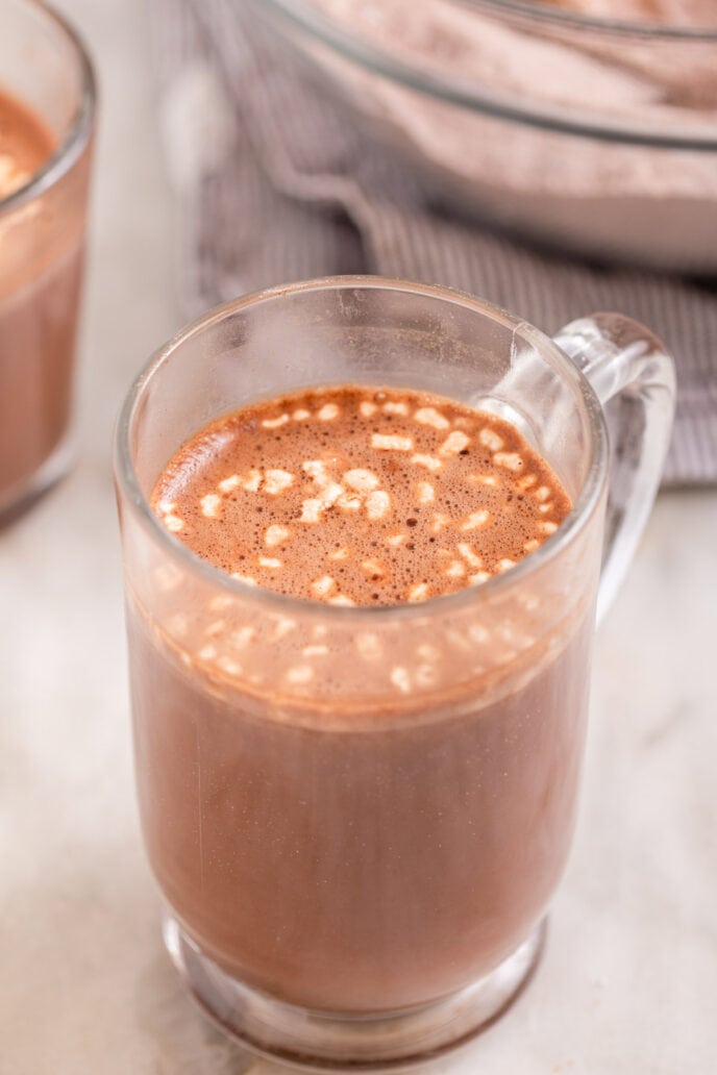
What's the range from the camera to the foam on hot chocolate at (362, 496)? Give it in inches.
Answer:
16.8 in
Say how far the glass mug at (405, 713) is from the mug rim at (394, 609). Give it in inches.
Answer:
0.9 in
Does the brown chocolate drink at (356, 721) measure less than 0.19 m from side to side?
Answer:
Yes
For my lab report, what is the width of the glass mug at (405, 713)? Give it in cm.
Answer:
7.8 cm
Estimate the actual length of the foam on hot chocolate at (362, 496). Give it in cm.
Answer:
7.2 cm
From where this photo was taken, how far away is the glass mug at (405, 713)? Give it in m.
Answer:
0.386 m
